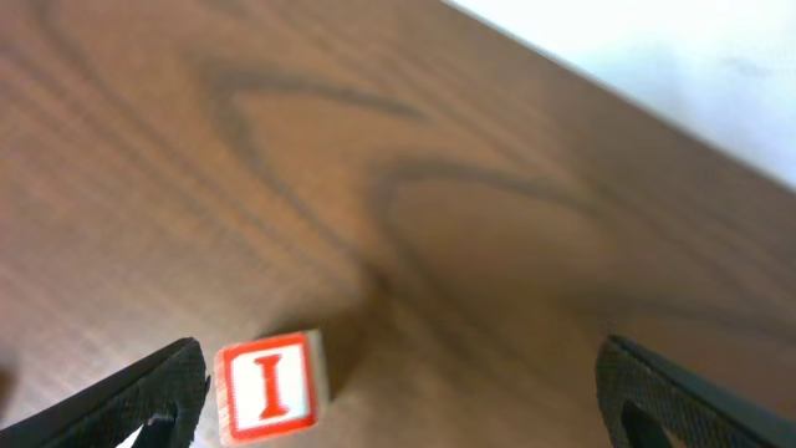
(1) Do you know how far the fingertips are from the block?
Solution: roughly 5.6 centimeters
